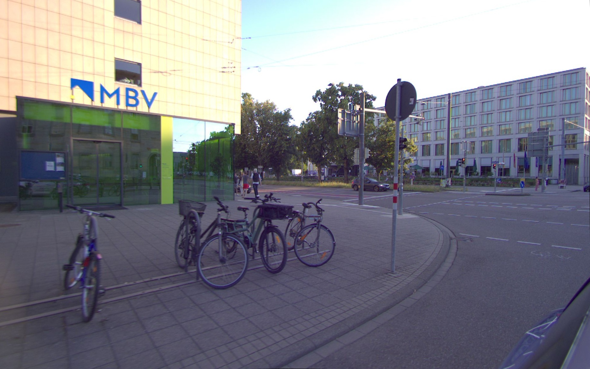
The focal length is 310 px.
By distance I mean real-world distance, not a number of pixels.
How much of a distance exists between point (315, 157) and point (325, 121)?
7.78 m

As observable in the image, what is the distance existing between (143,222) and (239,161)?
227 ft

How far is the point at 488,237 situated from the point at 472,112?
3246 inches

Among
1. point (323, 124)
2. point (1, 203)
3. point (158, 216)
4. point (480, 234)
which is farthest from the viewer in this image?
point (323, 124)

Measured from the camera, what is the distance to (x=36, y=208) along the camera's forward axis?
10923 mm

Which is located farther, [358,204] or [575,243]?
[358,204]

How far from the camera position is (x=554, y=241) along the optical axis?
7217 mm

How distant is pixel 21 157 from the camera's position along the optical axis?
1029 centimetres

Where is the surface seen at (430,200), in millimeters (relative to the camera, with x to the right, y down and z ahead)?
(9144, 1221, 19918)

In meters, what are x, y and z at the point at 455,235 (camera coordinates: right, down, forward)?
(4.35, 1.39, 8.04)

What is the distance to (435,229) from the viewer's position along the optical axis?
8.76 m

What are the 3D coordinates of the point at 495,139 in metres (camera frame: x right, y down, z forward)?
(49.08, -9.55, 73.16)

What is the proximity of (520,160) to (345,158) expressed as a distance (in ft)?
153

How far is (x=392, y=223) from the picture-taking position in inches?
375

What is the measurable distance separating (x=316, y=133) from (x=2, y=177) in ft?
142

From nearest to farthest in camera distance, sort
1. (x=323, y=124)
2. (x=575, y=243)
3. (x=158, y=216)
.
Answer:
1. (x=575, y=243)
2. (x=158, y=216)
3. (x=323, y=124)

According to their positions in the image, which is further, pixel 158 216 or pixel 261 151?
pixel 261 151

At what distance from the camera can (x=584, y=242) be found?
700 centimetres

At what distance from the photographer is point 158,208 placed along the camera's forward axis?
37.9 feet

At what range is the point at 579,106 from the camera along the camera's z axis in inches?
2437

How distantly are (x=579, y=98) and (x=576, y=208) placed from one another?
67.5m

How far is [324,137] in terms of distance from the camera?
2214 inches

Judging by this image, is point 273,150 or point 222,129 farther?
point 273,150
